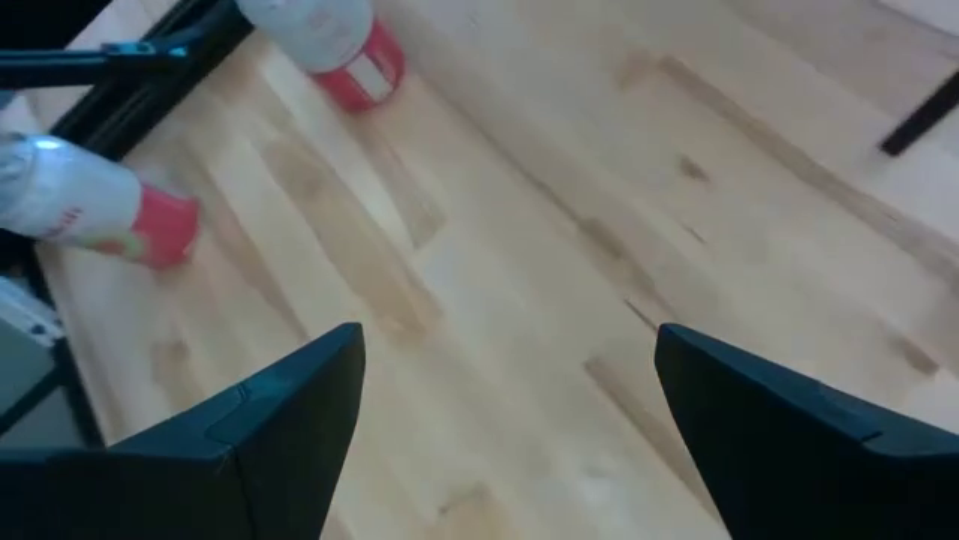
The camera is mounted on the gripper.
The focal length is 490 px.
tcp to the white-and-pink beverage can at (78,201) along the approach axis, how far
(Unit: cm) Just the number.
21.0
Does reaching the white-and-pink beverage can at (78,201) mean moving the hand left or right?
left
